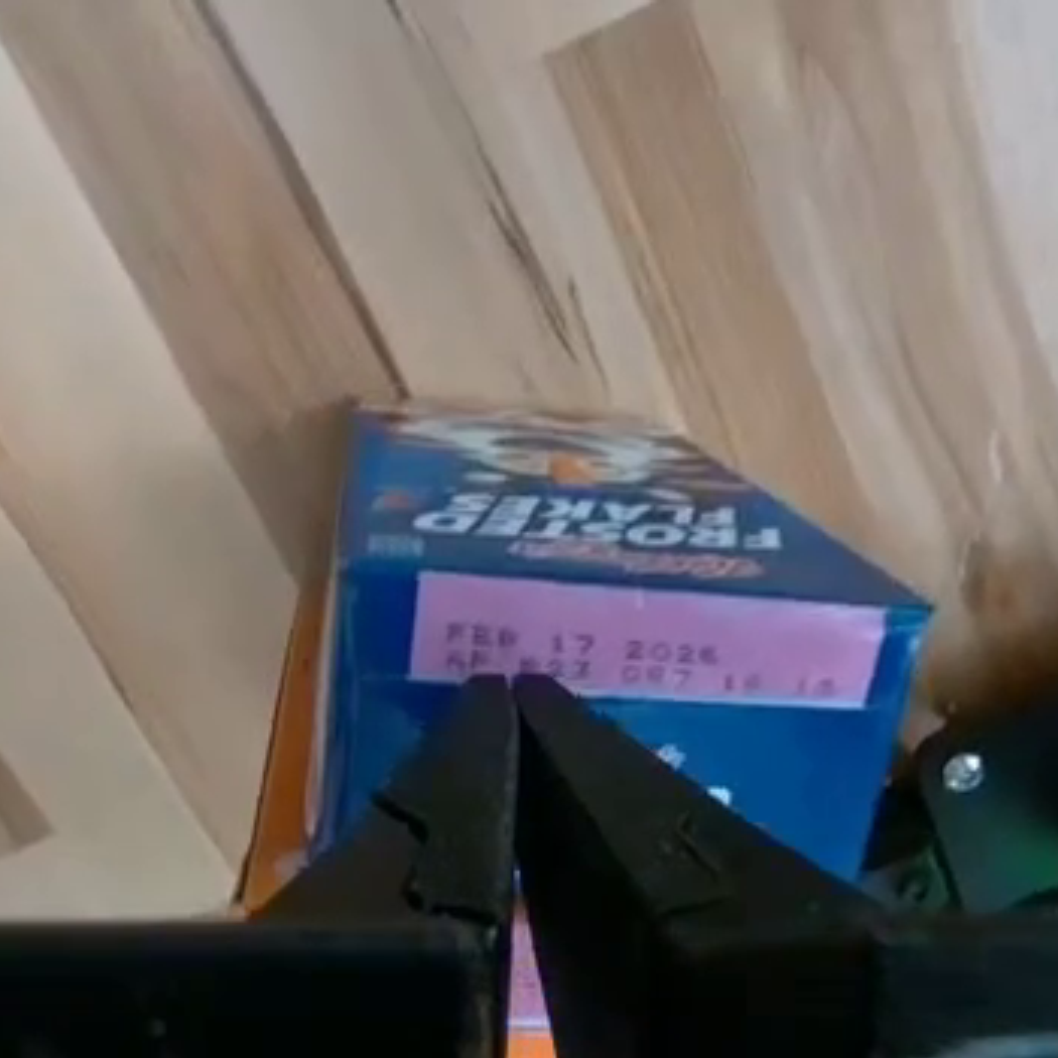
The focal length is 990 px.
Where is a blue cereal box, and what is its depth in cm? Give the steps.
Pixel: (606, 606)
Edge pixels: (329, 624), (914, 658)
Span in pixels = sqrt((914 - 329)**2 + (658 - 624)**2) = 586 px
Physical span ~ 6.7 cm
Depth = focal length * physical span / span in pixels = 990 * 6.7 / 586 = 11.3 cm
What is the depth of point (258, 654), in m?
0.24
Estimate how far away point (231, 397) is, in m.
0.22
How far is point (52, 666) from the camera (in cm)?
24.0
